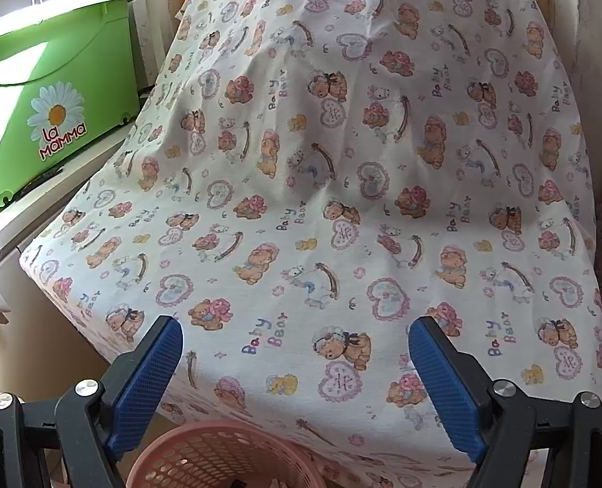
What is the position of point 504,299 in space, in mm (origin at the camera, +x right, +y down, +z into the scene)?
(159, 45, 223)

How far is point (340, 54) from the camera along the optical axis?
267mm

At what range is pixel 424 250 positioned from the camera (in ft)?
0.897

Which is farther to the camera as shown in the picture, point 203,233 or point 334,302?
point 203,233

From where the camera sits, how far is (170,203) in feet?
1.173

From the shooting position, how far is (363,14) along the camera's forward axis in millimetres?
269

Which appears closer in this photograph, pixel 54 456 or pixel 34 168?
pixel 34 168

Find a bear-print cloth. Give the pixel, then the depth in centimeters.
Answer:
(351, 147), 30.7 centimeters

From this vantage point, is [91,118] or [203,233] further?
[91,118]

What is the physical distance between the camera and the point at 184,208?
351 millimetres

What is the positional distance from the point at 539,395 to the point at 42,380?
67.9 cm

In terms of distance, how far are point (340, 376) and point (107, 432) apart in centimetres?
15.6

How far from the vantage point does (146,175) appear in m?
0.383

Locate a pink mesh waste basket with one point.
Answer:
(173, 476)

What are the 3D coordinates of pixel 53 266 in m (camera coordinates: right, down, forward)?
(-0.267, 0.028, 0.285)

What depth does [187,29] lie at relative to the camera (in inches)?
16.17

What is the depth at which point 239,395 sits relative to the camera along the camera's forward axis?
0.624ft

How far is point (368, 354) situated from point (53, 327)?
1.716 ft

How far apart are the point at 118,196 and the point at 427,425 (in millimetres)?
413
